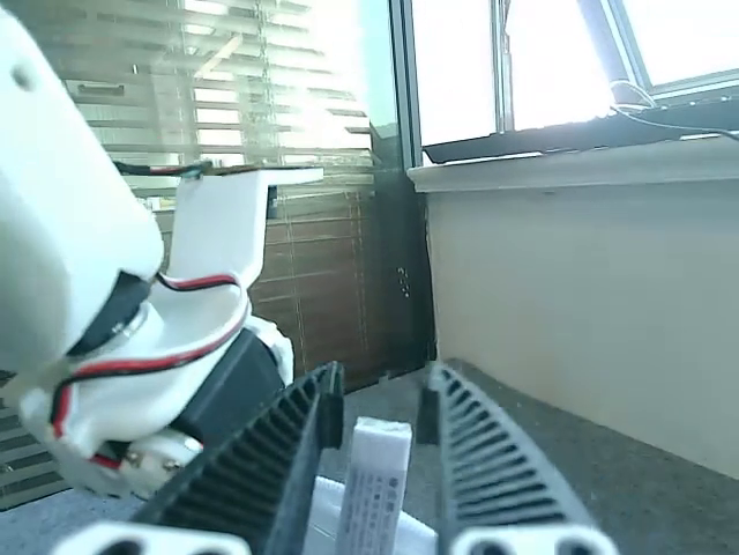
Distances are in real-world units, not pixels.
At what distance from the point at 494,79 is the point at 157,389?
710 millimetres

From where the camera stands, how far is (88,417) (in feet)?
0.55

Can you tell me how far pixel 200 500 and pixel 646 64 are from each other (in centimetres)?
96.4

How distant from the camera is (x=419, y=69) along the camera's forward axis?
690 millimetres

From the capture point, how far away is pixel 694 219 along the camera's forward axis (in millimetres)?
400

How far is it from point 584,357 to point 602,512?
6.61 inches

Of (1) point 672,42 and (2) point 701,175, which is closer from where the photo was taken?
(2) point 701,175

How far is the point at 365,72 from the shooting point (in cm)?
67.3

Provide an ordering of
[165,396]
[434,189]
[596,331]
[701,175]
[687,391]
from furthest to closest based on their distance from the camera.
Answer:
[434,189] > [596,331] > [687,391] > [701,175] > [165,396]

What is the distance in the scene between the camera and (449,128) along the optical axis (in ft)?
2.39

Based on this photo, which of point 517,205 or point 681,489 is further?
point 517,205

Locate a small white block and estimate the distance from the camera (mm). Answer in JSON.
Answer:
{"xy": [375, 486], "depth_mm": 127}

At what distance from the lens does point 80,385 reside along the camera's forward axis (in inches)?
6.79

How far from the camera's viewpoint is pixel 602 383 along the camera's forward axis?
51.3cm

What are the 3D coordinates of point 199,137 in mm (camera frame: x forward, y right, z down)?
(576, -203, -156)

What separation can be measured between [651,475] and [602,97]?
64.2 cm

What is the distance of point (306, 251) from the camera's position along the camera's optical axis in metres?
0.66

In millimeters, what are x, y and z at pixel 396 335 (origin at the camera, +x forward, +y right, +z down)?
(744, 19, 83)
